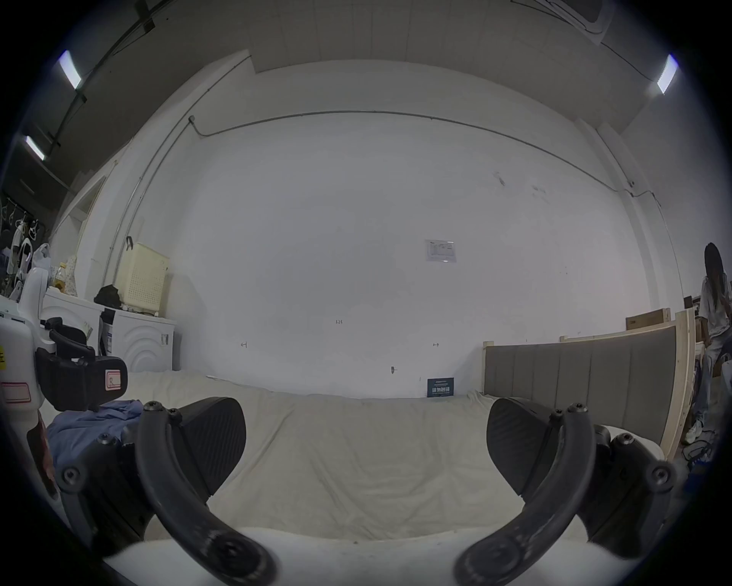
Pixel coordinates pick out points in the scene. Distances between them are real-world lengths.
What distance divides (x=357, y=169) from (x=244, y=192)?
100.3 centimetres

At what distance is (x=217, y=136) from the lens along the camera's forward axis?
1844 millimetres

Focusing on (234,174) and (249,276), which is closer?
(249,276)

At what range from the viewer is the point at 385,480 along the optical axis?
37.4 cm

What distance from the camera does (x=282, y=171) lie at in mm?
1618

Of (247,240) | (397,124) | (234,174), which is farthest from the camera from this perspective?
(397,124)

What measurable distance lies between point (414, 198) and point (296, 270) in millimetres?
1026

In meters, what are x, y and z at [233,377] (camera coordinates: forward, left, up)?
(1.219, 0.893, -0.567)

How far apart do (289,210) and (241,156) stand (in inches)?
40.71

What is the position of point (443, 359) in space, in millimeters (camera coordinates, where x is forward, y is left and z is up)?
(1268, -489, -418)

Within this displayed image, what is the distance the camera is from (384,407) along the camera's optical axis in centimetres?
97.9

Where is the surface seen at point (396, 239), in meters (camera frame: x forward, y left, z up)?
(1.456, -0.213, 0.370)

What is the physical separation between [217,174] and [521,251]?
2.90 metres

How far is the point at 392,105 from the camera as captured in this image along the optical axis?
1781 millimetres

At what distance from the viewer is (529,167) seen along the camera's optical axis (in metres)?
1.71

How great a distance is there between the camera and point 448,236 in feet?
4.81

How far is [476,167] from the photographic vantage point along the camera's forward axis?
166.2cm

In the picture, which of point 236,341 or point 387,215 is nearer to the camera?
point 236,341

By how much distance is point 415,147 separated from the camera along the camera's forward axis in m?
1.71

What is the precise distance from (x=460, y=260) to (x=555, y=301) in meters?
0.96

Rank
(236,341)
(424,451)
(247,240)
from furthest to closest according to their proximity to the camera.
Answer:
(247,240) > (236,341) > (424,451)

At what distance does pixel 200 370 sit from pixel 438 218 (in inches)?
82.94

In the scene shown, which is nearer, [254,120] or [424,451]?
[424,451]
